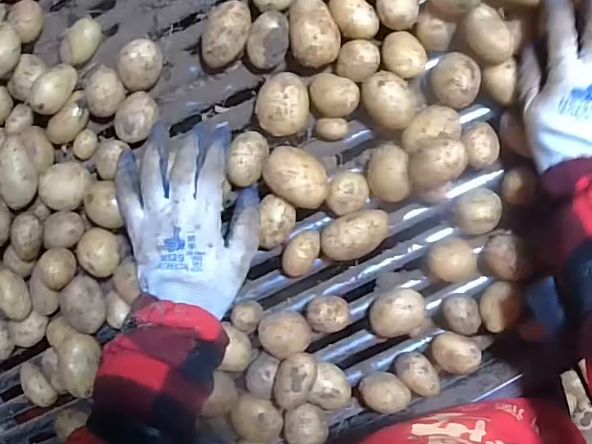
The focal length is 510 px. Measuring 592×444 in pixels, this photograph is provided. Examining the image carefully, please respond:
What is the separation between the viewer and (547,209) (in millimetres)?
372

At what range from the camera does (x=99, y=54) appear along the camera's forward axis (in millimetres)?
476

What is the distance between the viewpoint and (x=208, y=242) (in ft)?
1.361

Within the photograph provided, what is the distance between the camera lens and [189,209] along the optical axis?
0.417 metres

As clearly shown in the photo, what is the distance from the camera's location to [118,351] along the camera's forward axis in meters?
0.387

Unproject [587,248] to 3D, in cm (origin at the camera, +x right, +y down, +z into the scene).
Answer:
(21.4, 2.3, 33.0)

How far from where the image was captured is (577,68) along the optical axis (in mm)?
351

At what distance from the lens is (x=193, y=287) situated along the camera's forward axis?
41.0 cm

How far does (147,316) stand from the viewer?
393mm

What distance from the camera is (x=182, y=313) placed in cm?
39.3

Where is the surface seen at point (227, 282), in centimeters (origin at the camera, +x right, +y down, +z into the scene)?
(-5.9, 5.0, 42.2)
